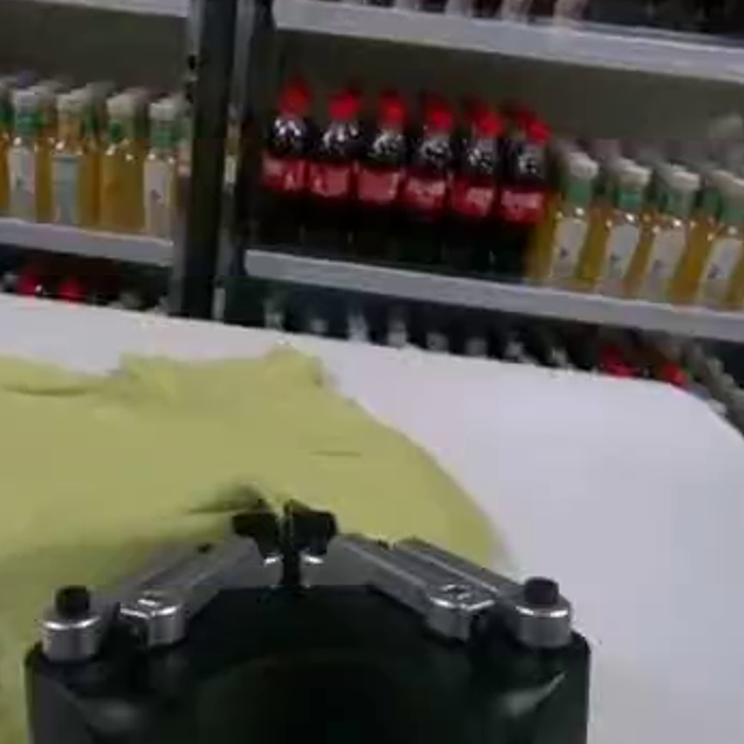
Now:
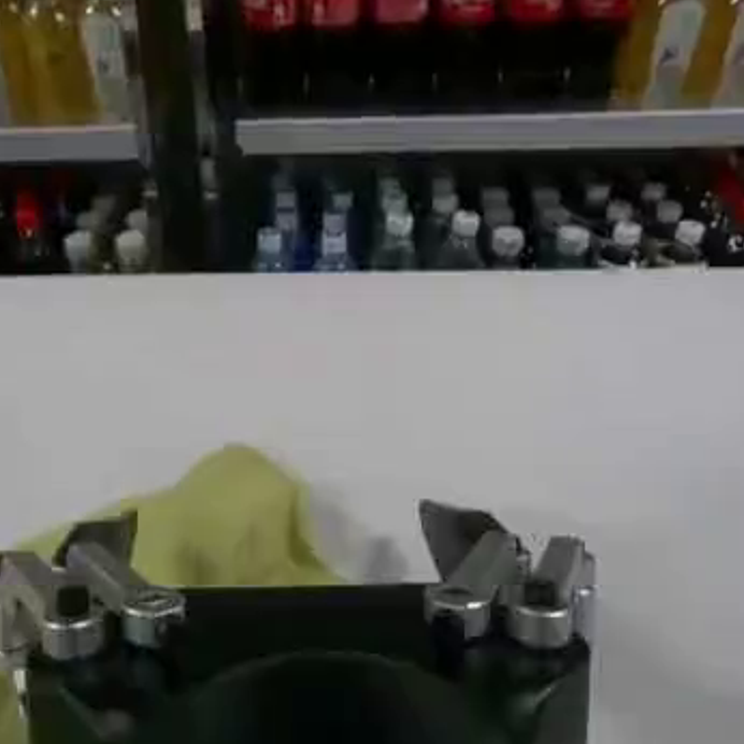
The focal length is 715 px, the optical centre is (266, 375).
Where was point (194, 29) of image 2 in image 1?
[228, 181]
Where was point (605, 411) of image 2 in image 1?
[440, 417]
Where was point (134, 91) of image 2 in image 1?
[176, 218]
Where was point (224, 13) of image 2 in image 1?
[247, 175]
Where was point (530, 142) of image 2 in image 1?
[460, 299]
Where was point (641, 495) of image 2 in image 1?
[445, 448]
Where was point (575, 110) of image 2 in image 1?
[495, 281]
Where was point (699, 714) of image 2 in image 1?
[441, 516]
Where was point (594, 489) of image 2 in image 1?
[422, 443]
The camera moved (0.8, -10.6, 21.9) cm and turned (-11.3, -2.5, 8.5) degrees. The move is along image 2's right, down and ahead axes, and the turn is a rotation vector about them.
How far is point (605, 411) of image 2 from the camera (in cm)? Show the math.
Same point in image 1: (440, 417)
Lens distortion: small
Corrected for the turn = (440, 417) rotated by (11.3, 2.5, -8.5) degrees = (469, 246)
Disparity in y = 246 - 411 = -165 px
Pixels from centre = 246 - 375 = -129 px
Depth = (focal length * move down - pixels from centre * move ahead) / disparity = (715 * (-10.6) - (-129) * 21.9) / (-165) = (-7579 - (-2825.1)) / (-165) = -4753.9 / (-165) = 28.8 cm
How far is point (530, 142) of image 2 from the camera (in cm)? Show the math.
Same point in image 1: (460, 299)
Lens distortion: small
Corrected for the turn = (460, 299) rotated by (11.3, 2.5, -8.5) degrees = (479, 117)
Disparity in x = 479 - 530 = -51 px
Pixels from centre = 479 - 266 = 213 px
Depth = (focal length * move right - pixels from centre * move ahead) / disparity = (715 * 0.8 - 213 * 21.9) / (-51) = (572 - 4664.7) / (-51) = -4092.7 / (-51) = 80.2 cm
